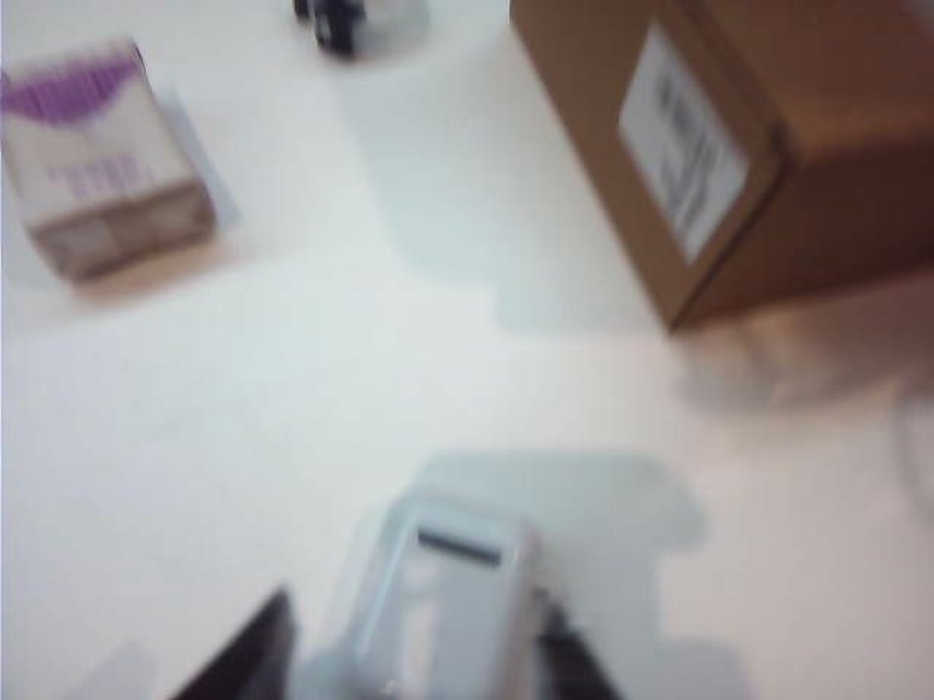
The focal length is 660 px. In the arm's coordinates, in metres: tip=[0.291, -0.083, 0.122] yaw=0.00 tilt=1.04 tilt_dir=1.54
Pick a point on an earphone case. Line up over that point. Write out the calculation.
Earphone case: at (445, 607)
Where the gripper would land: (420, 667)
Gap right in the picture: about 0.006 m
Gap up in the picture: about 0.013 m
Picture right, in the arm's axes = (cos(yaw), sin(yaw)) = (cos(0.00), sin(0.00)) = (1.000, 0.000)
Picture up, in the arm's axes = (-sin(yaw), cos(yaw)) = (0.000, 1.000)
Move = gap right * picture right + gap up * picture up = 0.006 * (1.000, 0.000) + 0.013 * (0.000, 1.000) = (0.006, 0.013) m
Target = tip + move = (0.291, -0.083) + (0.006, 0.013) = (0.297, -0.070) m
Length of the move = sqrt(0.006^2 + 0.013^2) = 0.014 m
Lined up before the move (within 0.02 m)? 0.014 < 0.02, so yes
